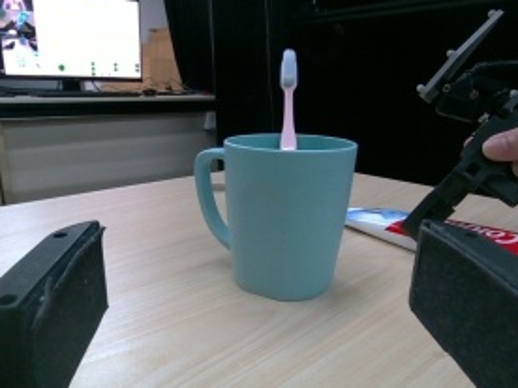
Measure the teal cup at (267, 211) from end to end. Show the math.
True span ≈ 12.2 cm
Opposite edges: (255, 292), (279, 133)
Apparent span = sqrt((279 - 255)^2 + (292 - 133)^2) = 161 px
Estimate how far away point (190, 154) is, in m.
1.817
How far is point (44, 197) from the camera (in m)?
1.443
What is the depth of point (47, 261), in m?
0.078
